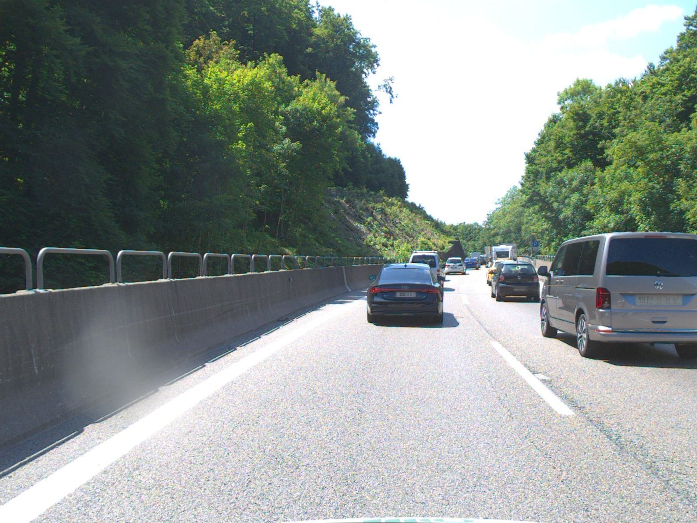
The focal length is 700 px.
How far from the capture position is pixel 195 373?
9275mm

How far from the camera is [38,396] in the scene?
250 inches

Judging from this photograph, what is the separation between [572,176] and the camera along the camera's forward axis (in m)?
68.2

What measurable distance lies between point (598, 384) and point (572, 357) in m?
2.42

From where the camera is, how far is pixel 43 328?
667cm

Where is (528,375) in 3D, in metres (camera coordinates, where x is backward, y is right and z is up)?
(-9.08, 2.34, -1.42)

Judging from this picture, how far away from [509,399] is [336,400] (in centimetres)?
187

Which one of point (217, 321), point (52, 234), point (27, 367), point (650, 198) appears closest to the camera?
point (27, 367)

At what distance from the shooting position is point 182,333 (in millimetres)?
10646

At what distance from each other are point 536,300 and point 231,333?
15.8m

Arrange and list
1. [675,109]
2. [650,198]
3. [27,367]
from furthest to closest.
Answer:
[675,109] > [650,198] > [27,367]

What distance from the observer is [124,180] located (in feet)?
123

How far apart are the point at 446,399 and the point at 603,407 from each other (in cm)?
161

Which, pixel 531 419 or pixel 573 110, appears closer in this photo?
pixel 531 419

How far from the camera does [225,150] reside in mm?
48026

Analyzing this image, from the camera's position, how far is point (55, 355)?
6.81 metres

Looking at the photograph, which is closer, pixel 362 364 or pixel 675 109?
pixel 362 364

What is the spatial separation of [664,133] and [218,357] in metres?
38.8

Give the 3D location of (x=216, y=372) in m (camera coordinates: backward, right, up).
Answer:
(-9.33, -1.72, -1.38)

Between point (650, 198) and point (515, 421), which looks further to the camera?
point (650, 198)

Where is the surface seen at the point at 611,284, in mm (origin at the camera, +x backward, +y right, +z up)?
(-10201, 3874, -331)

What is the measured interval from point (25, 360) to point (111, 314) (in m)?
2.01

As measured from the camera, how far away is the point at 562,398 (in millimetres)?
7657
